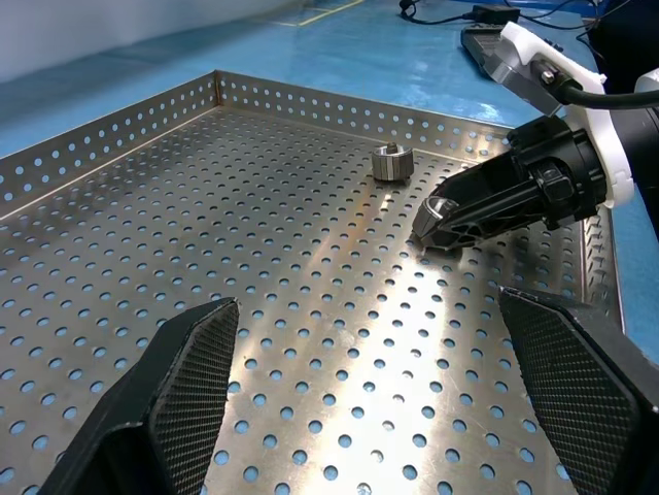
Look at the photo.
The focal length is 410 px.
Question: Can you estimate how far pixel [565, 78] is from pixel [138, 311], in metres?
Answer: ~0.265 metres

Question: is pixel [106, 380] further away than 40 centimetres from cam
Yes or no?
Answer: no

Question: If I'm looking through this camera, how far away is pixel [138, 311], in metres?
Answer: ~0.236 metres

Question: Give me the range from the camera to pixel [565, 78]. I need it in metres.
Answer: ~0.205 metres

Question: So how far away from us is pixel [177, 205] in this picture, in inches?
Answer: ~12.3 inches

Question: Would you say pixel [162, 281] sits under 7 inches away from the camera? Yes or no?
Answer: no

